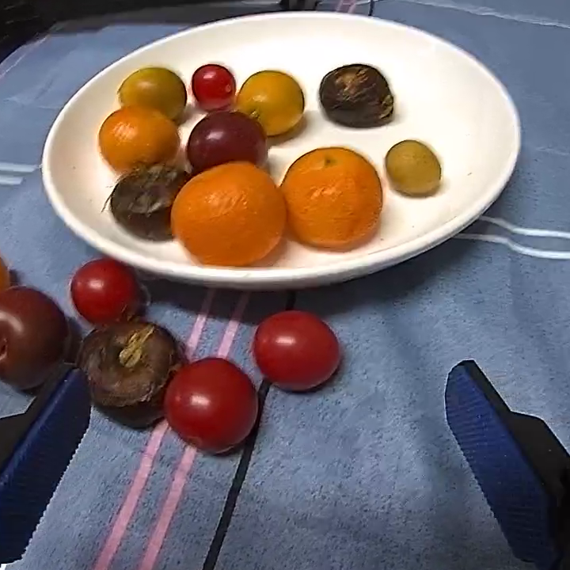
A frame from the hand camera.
depth of the white oval plate at <449, 104>
Use cm. Reply in plain English.
Looks like 26.7 centimetres.
depth of the red tomato at <211, 397>
Use cm. Reply in plain English.
Looks like 14.5 centimetres.
depth of the dark brown fruit at <356, 97>
Use cm. Reply in plain English.
Looks like 25.9 centimetres.
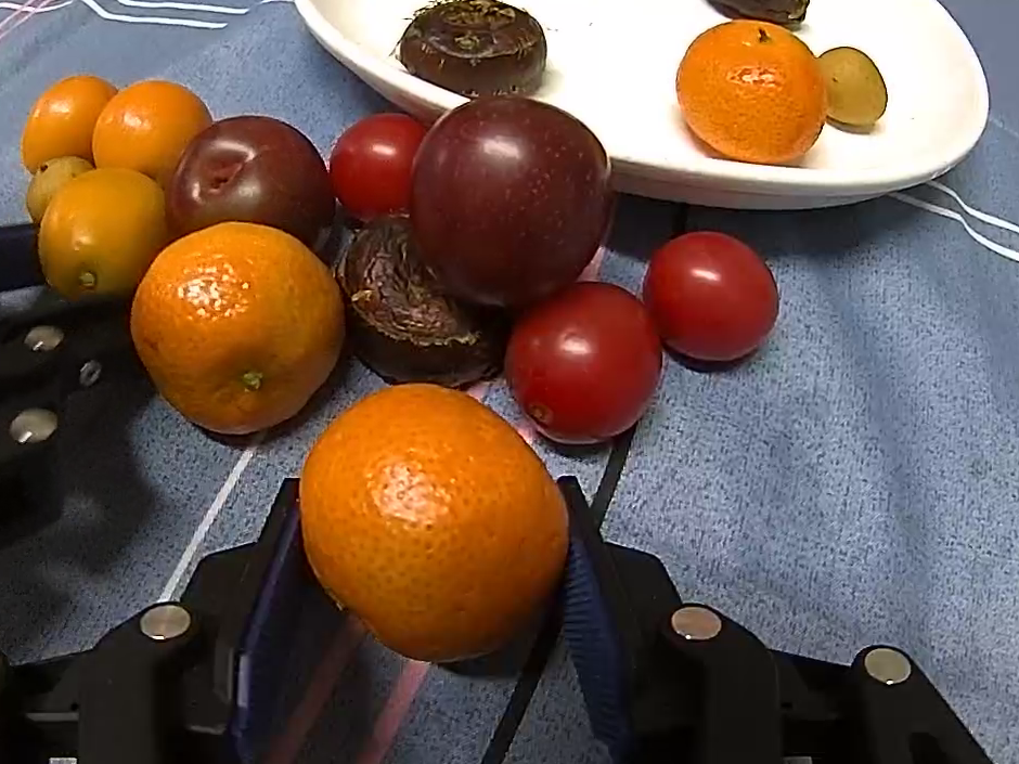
depth of the white oval plate at <621, 13>
Use cm. Reply in plain English.
Looks like 22.3 centimetres.
depth of the red tomato at <585, 355>
Use cm. Reply in plain English.
Looks like 11.7 centimetres.
depth of the mandarin at <435, 527>
Use cm. Reply in plain English.
Looks like 8.5 centimetres.
